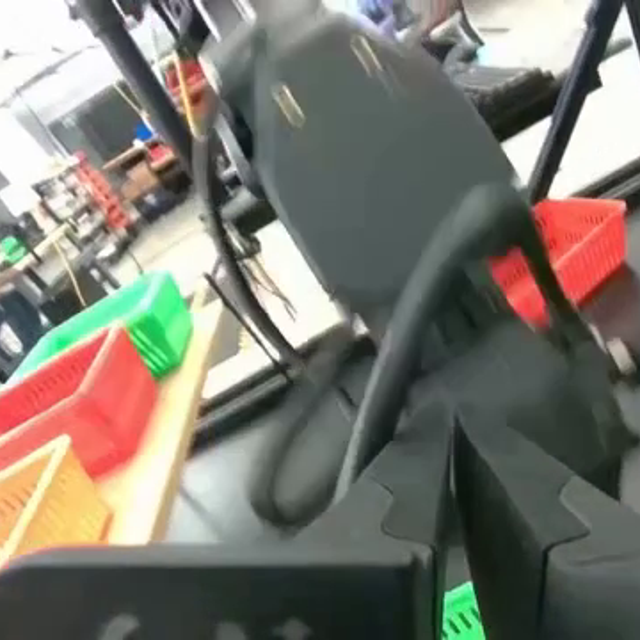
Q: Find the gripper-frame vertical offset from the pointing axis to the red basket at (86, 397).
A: down by 0.127 m
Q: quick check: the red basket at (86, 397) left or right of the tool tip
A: left
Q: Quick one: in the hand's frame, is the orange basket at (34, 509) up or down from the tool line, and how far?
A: down by 0.138 m
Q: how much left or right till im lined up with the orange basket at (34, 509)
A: left by 0.201 m
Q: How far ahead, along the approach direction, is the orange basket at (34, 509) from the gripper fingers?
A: 0.151 m
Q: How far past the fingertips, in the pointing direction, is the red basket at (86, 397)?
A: 0.259 m
